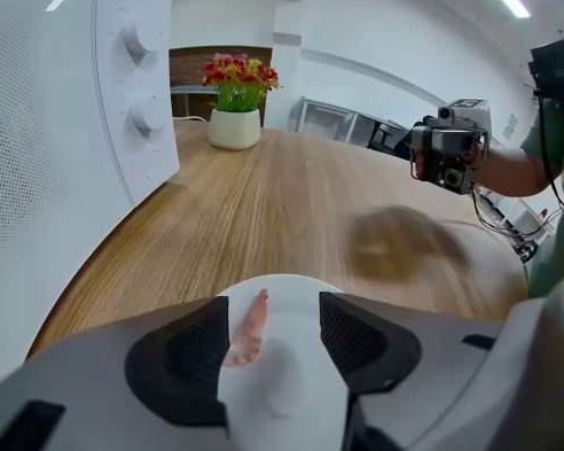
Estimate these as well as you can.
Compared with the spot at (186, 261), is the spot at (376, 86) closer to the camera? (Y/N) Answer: N
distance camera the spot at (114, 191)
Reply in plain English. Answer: The picture puts the spot at (114, 191) at a depth of 4.6 inches.
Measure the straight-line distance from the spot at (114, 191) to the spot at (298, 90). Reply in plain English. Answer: A string stretched from the spot at (114, 191) to the spot at (298, 90) would measure 120.4 inches.
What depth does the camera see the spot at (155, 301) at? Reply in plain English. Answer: The depth at the spot at (155, 301) is 4.5 inches.
